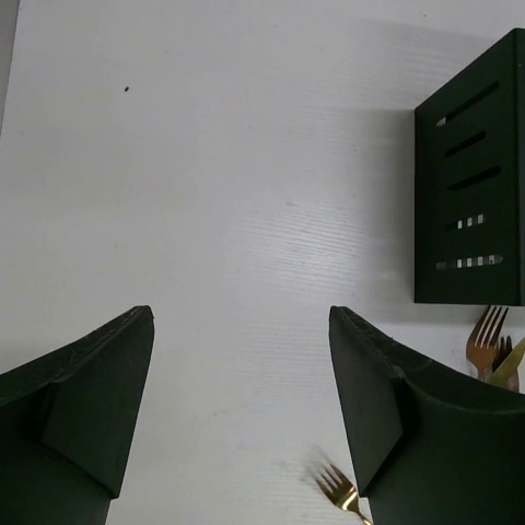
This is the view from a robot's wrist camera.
If the hand keeps moving straight where it points, how far until the fingertips are level with the black container @ (508, 137) (mm)? Number only. 169
Tell me the sideways distance I'd have to cover to line up with the copper fork @ (481, 350). Measure in mm. Number only. Count left as positive. -220
How far laterally do the gripper fingers have to travel to be aligned with the black container @ (508, 137) (mm)? Number only. Count left as positive. -179
Along the approach axis only, how far from the fingertips to the copper fork @ (481, 350) (mm)? Number only. 110
